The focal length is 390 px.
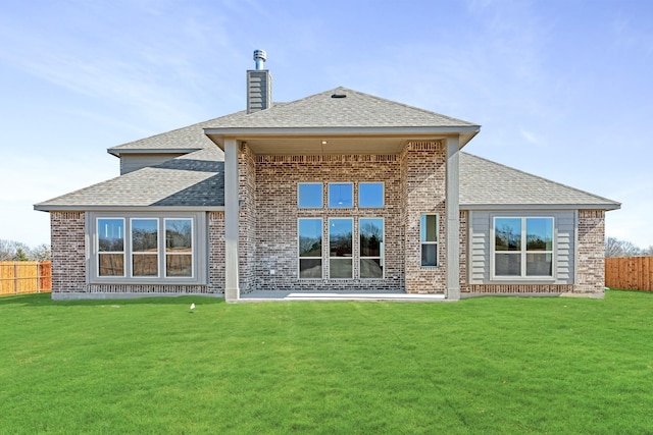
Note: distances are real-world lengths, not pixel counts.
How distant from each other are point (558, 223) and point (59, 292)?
49.4 feet

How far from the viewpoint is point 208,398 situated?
172 inches

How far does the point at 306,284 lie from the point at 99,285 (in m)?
6.33

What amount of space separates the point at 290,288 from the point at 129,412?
9198mm

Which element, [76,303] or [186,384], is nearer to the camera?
[186,384]

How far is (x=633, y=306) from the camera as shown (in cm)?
1059

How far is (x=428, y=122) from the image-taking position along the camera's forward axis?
34.6 ft

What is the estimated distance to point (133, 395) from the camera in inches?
176

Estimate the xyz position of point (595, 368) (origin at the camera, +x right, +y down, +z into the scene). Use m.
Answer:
(3.62, 2.04, 5.24)

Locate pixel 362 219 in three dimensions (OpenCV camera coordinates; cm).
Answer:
(124, 7, 1330)

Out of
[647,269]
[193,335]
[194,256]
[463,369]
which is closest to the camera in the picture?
[463,369]

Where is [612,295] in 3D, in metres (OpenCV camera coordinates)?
(9.62, 2.64, 13.07)

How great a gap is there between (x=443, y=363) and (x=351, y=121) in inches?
276

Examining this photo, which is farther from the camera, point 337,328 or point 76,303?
point 76,303

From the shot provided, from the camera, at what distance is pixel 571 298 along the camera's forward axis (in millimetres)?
11320

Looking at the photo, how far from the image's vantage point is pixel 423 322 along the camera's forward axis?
802 centimetres

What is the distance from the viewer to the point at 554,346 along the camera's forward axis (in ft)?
20.6

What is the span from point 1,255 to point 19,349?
44.1 m

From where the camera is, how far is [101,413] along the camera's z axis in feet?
13.3

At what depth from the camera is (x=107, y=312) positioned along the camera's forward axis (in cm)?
955

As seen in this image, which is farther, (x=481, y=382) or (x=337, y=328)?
(x=337, y=328)

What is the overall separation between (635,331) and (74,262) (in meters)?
14.0

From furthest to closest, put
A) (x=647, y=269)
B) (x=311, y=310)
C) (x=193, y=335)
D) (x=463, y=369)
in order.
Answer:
(x=647, y=269), (x=311, y=310), (x=193, y=335), (x=463, y=369)
